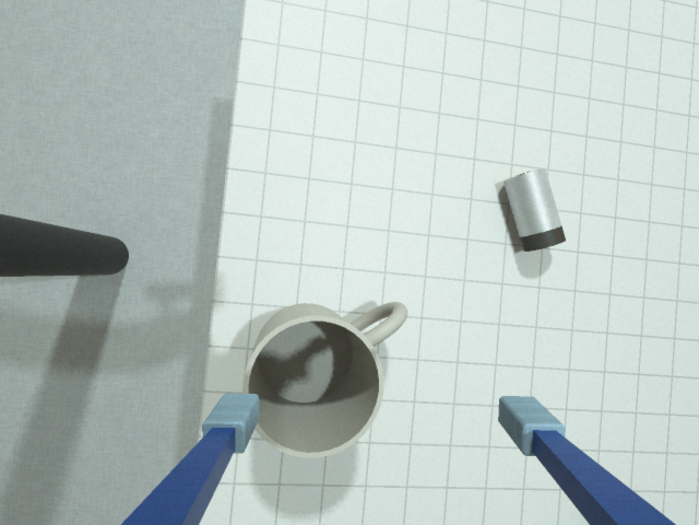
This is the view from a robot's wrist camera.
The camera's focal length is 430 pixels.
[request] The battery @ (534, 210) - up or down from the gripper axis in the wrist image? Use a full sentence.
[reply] For pointing at the battery @ (534, 210), the required shift in the wrist image is up.
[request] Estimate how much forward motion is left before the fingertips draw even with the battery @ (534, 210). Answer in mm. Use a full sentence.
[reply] The fingertips would draw even with the battery @ (534, 210) after a forward move of 217 millimeters.
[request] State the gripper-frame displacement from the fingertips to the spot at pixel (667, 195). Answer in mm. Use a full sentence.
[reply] In the tool frame, the spot at pixel (667, 195) is offset from the fingertips by 283 millimeters right, 79 millimeters up and 272 millimeters forward.
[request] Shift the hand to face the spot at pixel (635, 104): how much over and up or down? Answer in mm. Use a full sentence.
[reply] Before approaching the spot at pixel (635, 104), the arm must first move 251 millimeters right and 160 millimeters up.
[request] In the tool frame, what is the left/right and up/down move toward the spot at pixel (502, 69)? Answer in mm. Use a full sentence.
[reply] Depth aside, aligning with the spot at pixel (502, 69) needs a move of 124 millimeters right and 185 millimeters up.
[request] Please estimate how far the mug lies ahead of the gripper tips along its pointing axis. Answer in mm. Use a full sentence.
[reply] In the pointing direction, the distance still to close between the jaws and the mug is 202 millimeters.
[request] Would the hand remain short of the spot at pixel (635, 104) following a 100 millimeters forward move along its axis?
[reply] yes
